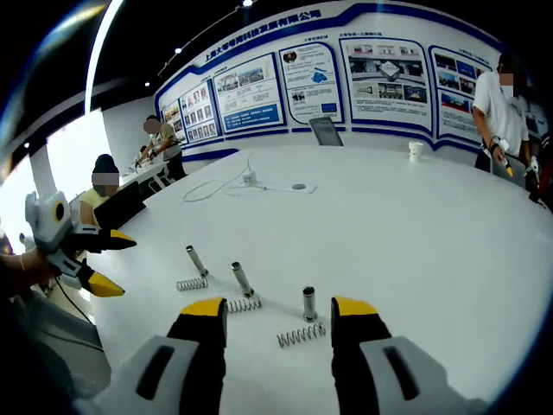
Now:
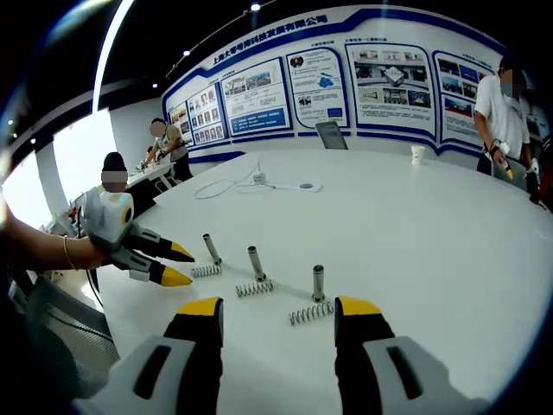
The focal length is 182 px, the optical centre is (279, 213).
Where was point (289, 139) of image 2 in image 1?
[283, 135]
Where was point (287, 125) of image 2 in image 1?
[280, 121]
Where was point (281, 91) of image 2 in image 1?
[274, 86]
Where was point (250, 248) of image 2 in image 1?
[234, 264]
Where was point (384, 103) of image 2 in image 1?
[380, 98]
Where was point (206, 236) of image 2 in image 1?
[189, 248]
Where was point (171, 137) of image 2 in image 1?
[164, 135]
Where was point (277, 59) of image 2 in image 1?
[270, 54]
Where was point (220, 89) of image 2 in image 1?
[213, 86]
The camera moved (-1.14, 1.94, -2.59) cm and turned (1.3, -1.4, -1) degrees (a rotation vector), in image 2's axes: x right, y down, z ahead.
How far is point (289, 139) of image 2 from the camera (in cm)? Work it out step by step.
Same point in image 1: (283, 135)
Lens distortion: small
Corrected for the turn = (283, 135) rotated by (-1.3, 1.4, 1) degrees = (289, 140)
Disparity in y = 140 - 139 = 1 px, too small to triangulate
Estimated depth ≈ 235.6 cm
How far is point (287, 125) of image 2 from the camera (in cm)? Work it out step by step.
Same point in image 1: (280, 121)
Lens distortion: too large to triangulate
Estimated depth ≈ 225.8 cm
